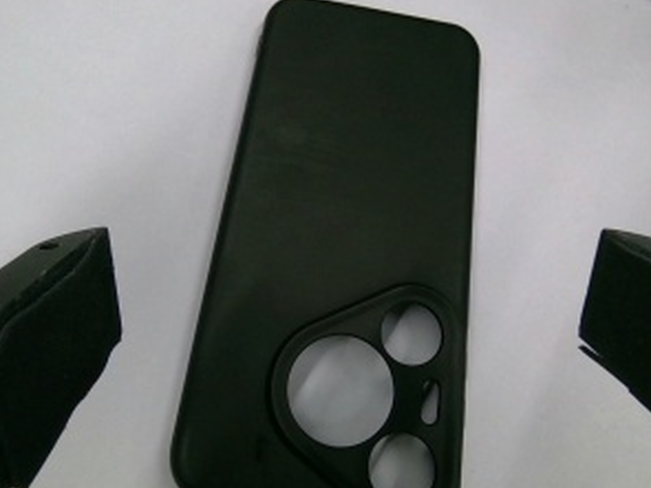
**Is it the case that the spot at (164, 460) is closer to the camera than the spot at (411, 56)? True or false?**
true

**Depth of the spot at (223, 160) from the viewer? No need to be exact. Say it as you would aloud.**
sixteen centimetres

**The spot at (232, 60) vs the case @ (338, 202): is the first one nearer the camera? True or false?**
false

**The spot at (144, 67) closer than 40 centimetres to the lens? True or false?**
true

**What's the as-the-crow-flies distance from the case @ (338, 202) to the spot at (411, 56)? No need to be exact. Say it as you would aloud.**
six centimetres

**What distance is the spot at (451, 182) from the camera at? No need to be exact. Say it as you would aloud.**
fifteen centimetres

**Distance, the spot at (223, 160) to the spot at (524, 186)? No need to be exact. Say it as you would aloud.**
ten centimetres

